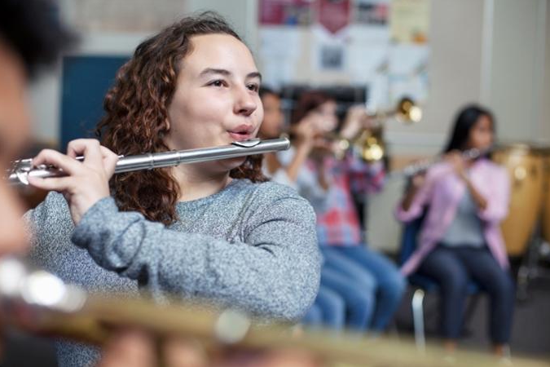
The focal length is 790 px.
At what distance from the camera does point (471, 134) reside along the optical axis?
3961 millimetres

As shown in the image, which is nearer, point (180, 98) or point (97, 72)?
point (180, 98)

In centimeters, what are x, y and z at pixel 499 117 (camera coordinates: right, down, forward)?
(153, -45, 535)

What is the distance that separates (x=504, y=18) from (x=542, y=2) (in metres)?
0.28

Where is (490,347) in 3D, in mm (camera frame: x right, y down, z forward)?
(976, 742, 3565)

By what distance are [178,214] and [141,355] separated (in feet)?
2.69

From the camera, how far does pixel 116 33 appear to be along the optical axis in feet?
16.5

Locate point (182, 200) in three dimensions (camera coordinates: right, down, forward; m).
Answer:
(-0.15, 0.03, 1.25)

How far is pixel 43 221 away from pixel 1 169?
0.88 meters

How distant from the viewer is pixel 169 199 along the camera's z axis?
4.02 ft

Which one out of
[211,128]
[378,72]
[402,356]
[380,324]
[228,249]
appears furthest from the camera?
[378,72]

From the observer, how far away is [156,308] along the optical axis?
375mm

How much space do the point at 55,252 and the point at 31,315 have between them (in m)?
0.86

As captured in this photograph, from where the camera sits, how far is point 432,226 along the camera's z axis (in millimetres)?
3532

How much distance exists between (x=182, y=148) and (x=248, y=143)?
13 centimetres

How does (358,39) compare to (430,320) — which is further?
(358,39)

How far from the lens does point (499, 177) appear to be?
382cm

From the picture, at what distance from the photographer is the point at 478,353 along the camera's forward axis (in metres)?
0.38

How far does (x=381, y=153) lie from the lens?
398cm

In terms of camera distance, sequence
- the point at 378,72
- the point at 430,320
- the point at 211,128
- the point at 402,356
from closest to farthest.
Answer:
the point at 402,356 < the point at 211,128 < the point at 430,320 < the point at 378,72

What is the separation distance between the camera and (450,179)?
148 inches

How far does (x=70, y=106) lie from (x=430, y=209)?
1.84 m
